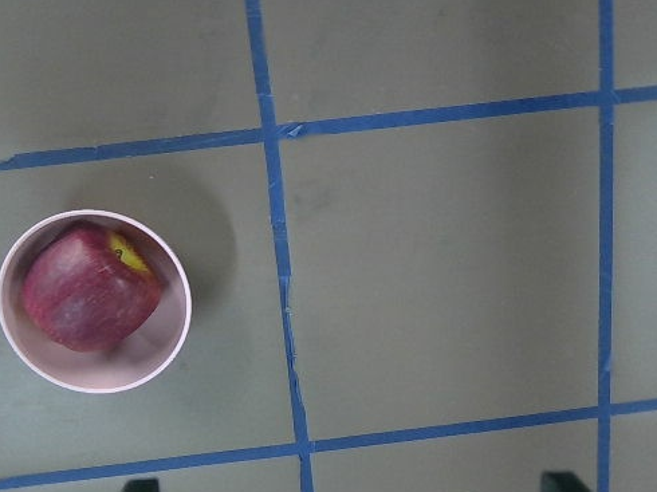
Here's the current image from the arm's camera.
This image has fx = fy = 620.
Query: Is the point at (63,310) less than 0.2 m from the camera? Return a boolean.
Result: false
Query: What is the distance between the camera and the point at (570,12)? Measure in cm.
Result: 42.9 cm
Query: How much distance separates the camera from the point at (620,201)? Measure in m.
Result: 0.458 m
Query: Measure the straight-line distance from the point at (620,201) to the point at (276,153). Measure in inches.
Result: 9.8 in
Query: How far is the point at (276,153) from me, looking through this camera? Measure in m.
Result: 0.427 m
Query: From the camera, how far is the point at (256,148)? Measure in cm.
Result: 42.6 cm
